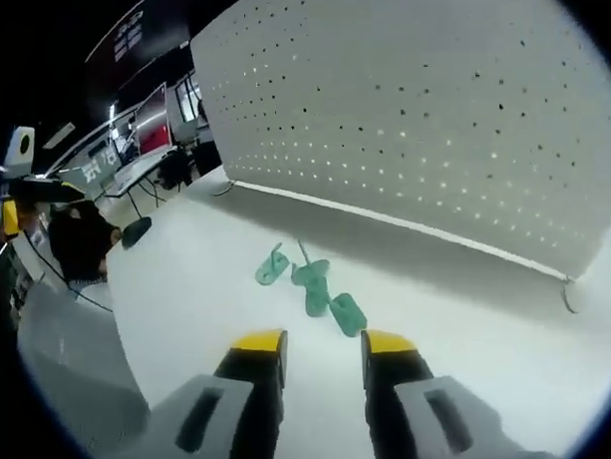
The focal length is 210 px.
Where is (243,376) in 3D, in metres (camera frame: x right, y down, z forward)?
(-0.025, 0.056, 0.064)

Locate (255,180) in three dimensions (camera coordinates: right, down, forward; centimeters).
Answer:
(-10.1, -9.9, 41.1)

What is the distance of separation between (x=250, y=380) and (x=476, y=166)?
9.86 inches

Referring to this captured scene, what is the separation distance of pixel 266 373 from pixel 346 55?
0.270 meters

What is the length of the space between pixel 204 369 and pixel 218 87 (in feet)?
1.415

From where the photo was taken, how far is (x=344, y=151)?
25.3cm

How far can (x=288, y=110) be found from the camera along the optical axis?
0.853ft

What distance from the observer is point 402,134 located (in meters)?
0.193

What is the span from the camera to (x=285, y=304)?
0.687ft

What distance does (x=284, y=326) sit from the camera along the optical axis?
19.0cm

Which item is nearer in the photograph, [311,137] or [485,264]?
[485,264]

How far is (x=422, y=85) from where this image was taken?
145 millimetres

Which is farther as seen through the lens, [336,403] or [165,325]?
[165,325]

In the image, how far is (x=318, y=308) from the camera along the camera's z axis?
0.196 meters

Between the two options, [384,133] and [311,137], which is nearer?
[384,133]

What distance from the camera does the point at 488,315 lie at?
0.140 m

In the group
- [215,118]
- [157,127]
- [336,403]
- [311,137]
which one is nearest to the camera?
[336,403]

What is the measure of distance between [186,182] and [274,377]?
3.028 ft

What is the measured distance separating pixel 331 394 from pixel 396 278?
13.6 centimetres

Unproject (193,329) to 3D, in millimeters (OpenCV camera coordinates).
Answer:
(-130, 113, 197)

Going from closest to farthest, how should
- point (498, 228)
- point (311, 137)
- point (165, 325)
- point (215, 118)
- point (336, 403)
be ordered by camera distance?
point (336, 403)
point (498, 228)
point (165, 325)
point (311, 137)
point (215, 118)

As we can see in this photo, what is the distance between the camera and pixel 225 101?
12.52 inches

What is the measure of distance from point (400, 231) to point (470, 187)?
0.113 m
